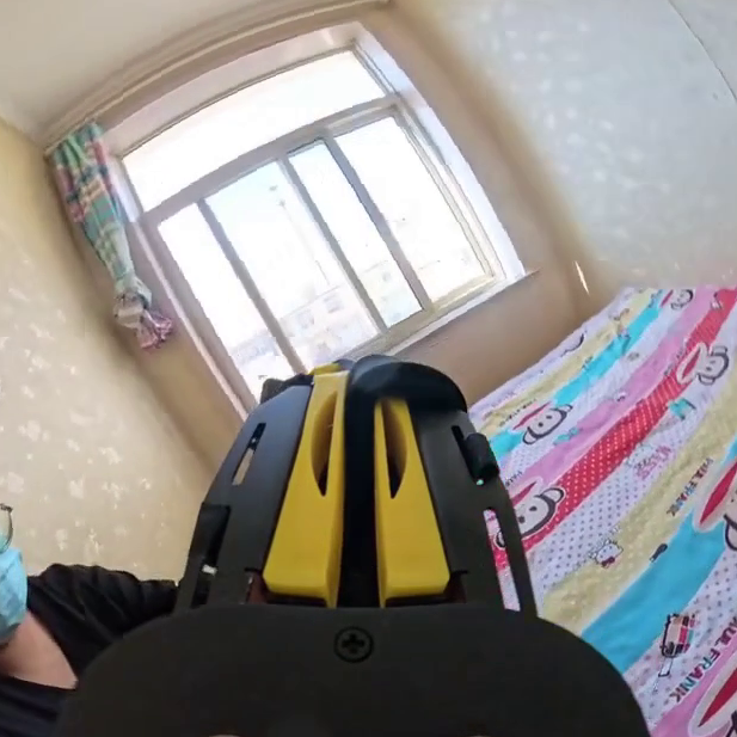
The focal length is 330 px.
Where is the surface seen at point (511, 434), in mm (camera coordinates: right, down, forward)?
(454, 202, 994)

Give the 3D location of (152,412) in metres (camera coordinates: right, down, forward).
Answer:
(-1.008, 0.194, 1.361)

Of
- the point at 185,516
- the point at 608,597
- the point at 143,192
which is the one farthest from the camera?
the point at 143,192

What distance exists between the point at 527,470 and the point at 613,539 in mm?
339

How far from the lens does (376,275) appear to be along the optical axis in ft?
6.13

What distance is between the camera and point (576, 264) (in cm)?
169.4

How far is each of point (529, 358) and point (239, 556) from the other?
6.493ft

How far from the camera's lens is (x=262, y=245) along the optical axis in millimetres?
1763

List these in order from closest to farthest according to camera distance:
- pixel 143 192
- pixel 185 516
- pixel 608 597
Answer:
pixel 608 597 → pixel 185 516 → pixel 143 192

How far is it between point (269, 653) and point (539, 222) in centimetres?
219.7

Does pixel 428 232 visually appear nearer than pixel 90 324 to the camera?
No

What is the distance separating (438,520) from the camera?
0.07 m

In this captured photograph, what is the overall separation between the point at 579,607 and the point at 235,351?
180.4 cm

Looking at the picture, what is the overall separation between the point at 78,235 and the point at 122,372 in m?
0.84

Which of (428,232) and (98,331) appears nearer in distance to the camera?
(98,331)

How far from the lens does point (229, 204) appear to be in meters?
1.71

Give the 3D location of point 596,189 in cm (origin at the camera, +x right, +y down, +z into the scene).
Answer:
(108.7, -86.4, 126.7)

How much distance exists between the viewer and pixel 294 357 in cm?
182.7

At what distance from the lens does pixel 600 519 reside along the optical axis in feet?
1.77

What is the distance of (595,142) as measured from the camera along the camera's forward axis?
1105 mm

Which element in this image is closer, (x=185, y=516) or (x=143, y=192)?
(x=185, y=516)

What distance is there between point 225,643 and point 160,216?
2.18 m

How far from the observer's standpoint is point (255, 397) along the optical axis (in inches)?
69.31
